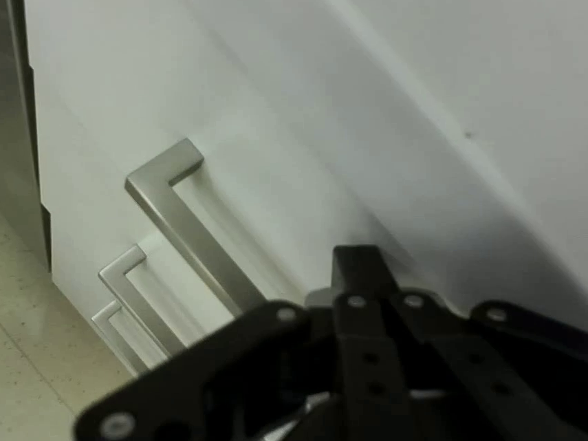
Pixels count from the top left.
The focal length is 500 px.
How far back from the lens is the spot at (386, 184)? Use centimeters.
Looks like 15.2 centimeters.
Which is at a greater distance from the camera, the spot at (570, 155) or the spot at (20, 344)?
The farther one is the spot at (20, 344).
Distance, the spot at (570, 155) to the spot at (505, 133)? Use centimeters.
It's about 1.4 centimeters.
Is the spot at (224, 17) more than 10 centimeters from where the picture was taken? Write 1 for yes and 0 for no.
1
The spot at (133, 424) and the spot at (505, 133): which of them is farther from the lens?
The farther one is the spot at (505, 133).
